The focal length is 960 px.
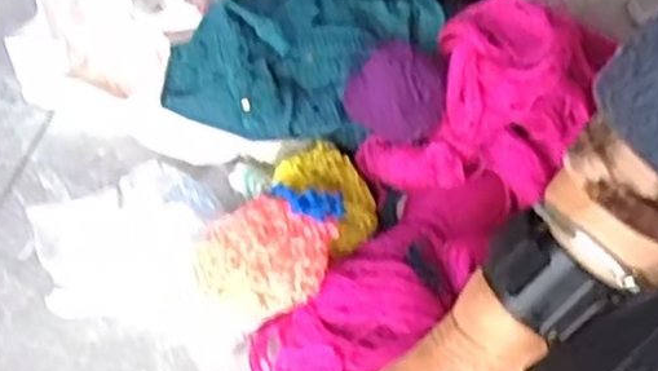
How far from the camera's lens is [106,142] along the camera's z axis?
0.74 metres

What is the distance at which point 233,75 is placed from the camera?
63.7 cm

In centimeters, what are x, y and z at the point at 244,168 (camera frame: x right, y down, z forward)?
(-6.0, -1.2, 68.3)

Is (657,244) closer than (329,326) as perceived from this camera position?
Yes

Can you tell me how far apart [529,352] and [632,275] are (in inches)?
2.06

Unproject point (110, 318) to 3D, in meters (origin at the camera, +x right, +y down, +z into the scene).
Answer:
(-0.155, 0.094, 0.674)

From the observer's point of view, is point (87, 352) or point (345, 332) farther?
point (87, 352)

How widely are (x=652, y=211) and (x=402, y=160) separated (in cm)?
30.1

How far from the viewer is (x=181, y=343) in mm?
667

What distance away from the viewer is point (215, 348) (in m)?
0.67

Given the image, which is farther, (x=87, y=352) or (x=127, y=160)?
(x=127, y=160)

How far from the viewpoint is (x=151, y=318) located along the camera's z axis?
0.67 meters

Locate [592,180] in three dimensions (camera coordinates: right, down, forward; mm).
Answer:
(104, -2, 385)

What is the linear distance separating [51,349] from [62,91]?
0.21 m

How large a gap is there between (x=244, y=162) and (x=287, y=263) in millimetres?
114

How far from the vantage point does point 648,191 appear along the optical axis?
373 mm

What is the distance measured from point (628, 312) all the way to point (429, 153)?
28.3 centimetres

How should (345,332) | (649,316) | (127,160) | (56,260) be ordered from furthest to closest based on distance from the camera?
(127,160) > (56,260) > (345,332) > (649,316)

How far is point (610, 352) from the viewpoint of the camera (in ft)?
1.23

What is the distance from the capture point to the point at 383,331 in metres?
0.59

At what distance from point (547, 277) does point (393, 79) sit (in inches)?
10.71

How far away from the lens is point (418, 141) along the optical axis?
656 mm

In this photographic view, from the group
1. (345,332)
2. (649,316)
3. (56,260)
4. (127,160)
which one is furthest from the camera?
(127,160)
